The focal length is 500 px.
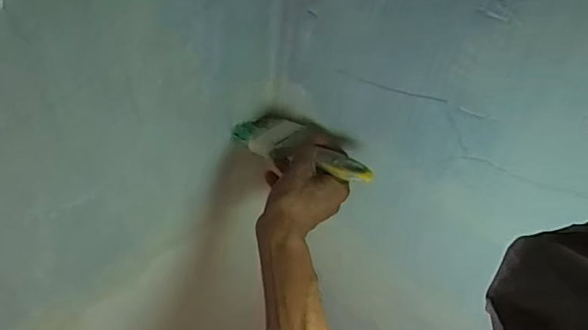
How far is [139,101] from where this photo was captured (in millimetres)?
489

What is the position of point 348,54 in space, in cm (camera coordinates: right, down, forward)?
(5.1, -11.2, 54.0)

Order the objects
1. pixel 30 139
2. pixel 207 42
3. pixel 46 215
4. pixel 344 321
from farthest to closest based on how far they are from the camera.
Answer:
pixel 344 321 → pixel 207 42 → pixel 46 215 → pixel 30 139

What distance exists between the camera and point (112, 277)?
1.899 ft

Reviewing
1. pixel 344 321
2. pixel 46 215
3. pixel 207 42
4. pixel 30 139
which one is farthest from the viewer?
pixel 344 321

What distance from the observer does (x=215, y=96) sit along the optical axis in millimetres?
569

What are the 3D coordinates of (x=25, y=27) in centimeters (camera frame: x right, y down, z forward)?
(-21.3, -10.9, 37.4)

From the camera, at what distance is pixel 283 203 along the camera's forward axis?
1.570ft

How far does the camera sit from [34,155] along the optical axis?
432 mm

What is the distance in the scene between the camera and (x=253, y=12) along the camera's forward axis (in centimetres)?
54.7

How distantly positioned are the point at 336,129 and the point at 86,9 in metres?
0.301

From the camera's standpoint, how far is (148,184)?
0.548 meters

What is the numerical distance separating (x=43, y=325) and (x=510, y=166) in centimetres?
50.7

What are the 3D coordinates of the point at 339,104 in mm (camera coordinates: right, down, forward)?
(46, -66, 576)

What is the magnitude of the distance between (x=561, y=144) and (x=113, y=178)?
0.401m

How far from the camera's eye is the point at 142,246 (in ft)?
1.930

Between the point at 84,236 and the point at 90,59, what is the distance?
20.0 centimetres

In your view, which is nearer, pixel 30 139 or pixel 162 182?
pixel 30 139

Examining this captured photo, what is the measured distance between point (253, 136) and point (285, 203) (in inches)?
6.01

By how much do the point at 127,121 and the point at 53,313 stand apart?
0.248m

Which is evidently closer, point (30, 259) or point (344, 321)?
point (30, 259)

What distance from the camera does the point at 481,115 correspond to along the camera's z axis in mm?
459

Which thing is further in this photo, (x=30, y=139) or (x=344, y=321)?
(x=344, y=321)
